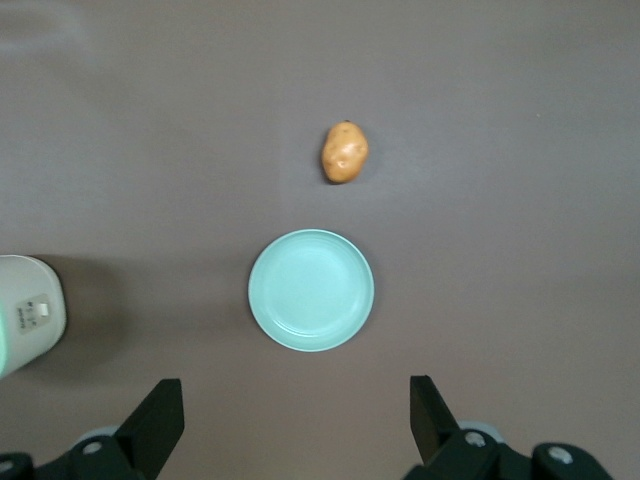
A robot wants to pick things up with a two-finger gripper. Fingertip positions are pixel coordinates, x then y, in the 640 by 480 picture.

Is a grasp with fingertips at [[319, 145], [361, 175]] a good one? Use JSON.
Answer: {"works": true}

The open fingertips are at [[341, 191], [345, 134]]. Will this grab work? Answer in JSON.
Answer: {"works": false, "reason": "finger_hits_object"}

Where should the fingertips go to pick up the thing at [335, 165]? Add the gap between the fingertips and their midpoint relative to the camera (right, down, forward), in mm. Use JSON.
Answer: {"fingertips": [[316, 153], [371, 153]], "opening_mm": 88, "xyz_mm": [31, -137, 603]}

